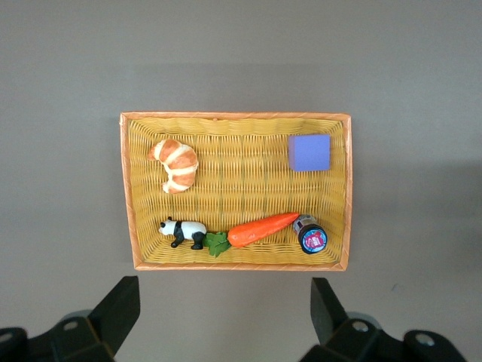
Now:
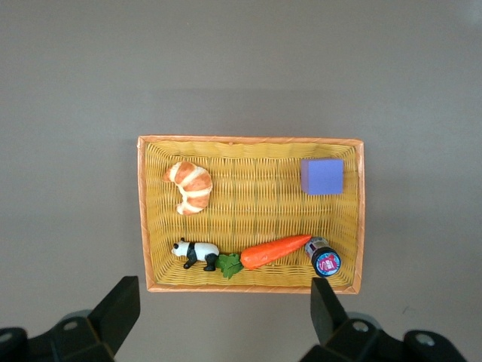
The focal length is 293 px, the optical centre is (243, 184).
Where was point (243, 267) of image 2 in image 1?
[231, 245]
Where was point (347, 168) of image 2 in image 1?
[335, 144]
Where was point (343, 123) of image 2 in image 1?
[332, 98]
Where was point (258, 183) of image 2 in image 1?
[245, 161]
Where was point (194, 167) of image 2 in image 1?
[179, 145]
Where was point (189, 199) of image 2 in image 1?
[174, 177]
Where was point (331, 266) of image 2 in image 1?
[318, 243]
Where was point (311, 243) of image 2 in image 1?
[299, 220]
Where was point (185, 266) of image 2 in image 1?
[173, 245]
